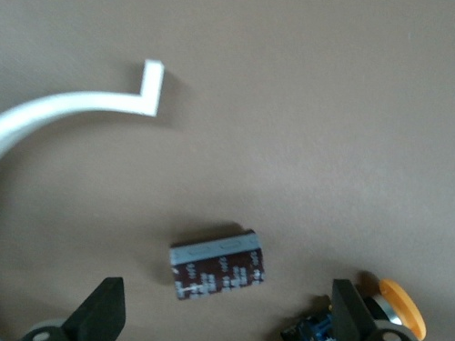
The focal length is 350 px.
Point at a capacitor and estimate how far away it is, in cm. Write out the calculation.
Position in the image: (217, 265)
Opposite edges: (172, 273), (262, 256)
Size in pixels = √((262 − 172)² + (273 − 256)²) = 92 px
Real size ≈ 4.6 cm
Depth = focal length × real size / size in pixels = 350 × 4.6 / 92 = 17.5 cm
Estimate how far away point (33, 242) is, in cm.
17.8
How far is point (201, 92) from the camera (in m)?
0.195
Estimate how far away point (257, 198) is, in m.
0.206
